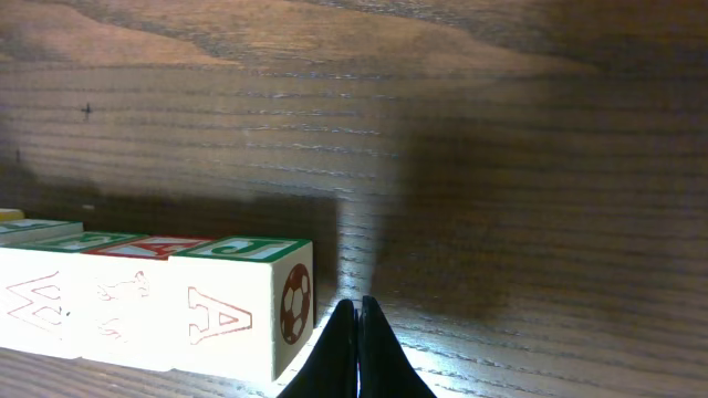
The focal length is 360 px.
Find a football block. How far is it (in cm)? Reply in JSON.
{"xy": [245, 304], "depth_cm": 8.4}
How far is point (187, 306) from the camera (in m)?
0.09
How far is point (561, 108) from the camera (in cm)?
9.3
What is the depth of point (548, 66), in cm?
9.3
